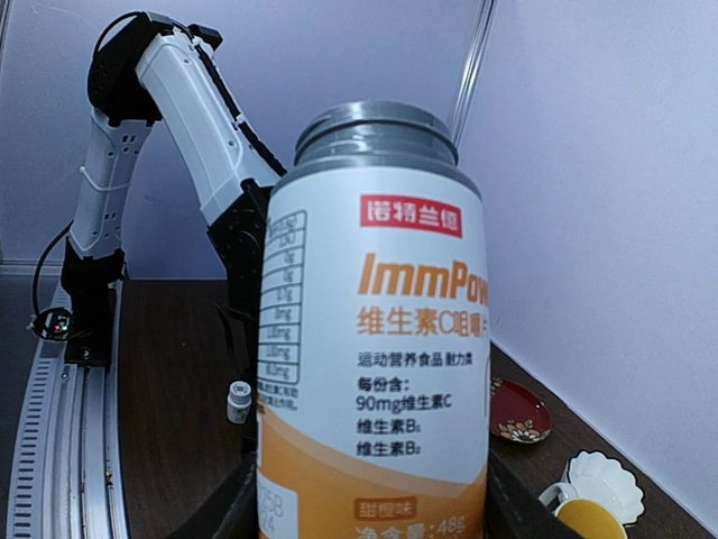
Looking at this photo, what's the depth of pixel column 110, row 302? 54.7 cm.
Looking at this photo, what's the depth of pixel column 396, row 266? 6.6 cm.
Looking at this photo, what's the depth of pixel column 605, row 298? 59.6 cm.
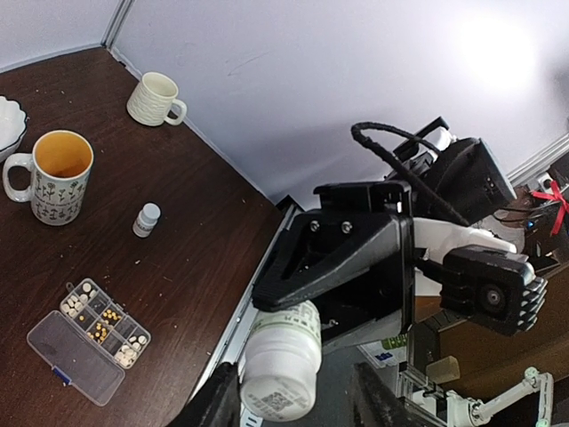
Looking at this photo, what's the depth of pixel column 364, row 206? 17.3 cm.
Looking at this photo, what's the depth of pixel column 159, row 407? 33.2 cm.
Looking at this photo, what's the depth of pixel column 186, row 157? 63.1 cm.
